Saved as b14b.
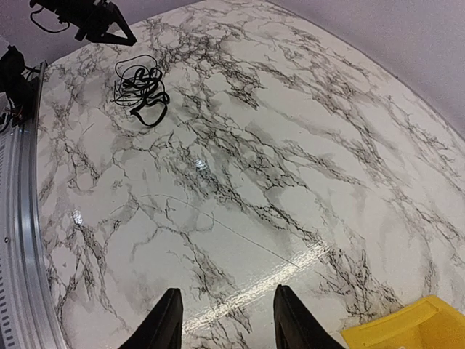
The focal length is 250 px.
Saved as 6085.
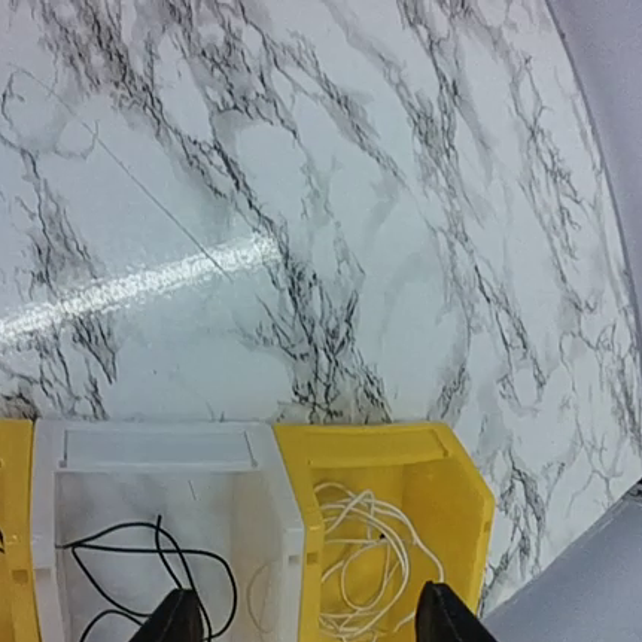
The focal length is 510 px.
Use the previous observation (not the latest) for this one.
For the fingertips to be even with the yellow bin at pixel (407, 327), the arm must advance 2 centimetres.
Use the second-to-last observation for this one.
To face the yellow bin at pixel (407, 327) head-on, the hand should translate 17 centimetres to the right and 12 centimetres down.
